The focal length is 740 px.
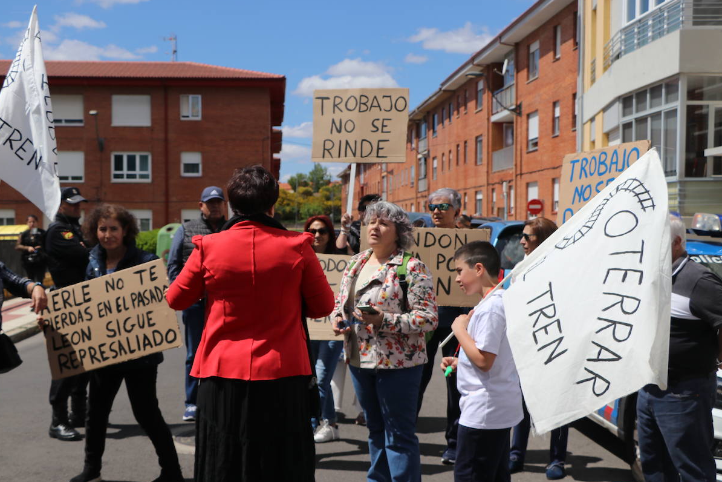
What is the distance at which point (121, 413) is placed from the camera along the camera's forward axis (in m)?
7.07

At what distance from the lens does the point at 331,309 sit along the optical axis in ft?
11.5

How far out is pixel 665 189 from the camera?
10.0 ft

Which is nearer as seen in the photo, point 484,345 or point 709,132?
point 484,345

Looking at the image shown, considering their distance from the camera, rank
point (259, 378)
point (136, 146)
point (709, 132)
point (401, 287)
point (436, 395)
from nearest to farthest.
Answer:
point (259, 378)
point (401, 287)
point (436, 395)
point (709, 132)
point (136, 146)

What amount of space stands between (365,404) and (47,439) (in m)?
3.14

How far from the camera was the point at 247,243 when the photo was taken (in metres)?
3.30

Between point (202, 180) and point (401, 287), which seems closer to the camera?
point (401, 287)

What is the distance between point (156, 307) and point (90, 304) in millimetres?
500

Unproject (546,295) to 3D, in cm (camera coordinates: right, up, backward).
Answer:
(74, -22, -299)

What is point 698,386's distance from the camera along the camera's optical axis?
383 cm

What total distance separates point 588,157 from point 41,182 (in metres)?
4.32

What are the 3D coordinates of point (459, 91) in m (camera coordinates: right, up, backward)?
(5.64, 8.60, -43.01)

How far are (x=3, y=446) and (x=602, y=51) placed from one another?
67.1 ft

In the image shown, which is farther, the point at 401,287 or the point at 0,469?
the point at 0,469

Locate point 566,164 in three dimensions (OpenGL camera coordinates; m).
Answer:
(1.82, 0.68, -6.65)

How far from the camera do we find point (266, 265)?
3.27m

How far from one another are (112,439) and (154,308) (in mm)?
1792

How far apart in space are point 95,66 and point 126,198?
7.77 m

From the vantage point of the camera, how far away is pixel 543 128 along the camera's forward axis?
100 ft

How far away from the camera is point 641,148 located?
562 centimetres

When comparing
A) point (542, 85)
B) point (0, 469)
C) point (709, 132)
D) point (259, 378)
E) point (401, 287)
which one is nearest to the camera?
point (259, 378)

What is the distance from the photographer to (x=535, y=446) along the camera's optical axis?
6262mm
